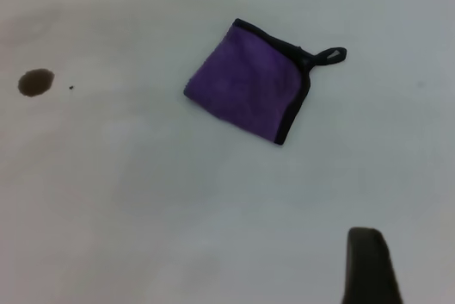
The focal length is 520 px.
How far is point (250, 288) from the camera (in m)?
0.453
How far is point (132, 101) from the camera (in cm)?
54.6
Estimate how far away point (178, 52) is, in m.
0.581
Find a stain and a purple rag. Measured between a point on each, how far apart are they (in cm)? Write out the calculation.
Stain: pixel (37, 81), depth ≈ 55.6 cm
Purple rag: pixel (251, 83), depth ≈ 55.0 cm
Gap across the image ≈ 22.5 cm
Depth gap = 55.6 - 55.0 = 0.6 cm
Distance = √(gap across the image² + depth gap²) = √(22.5² + 0.6²) = 22.5 cm
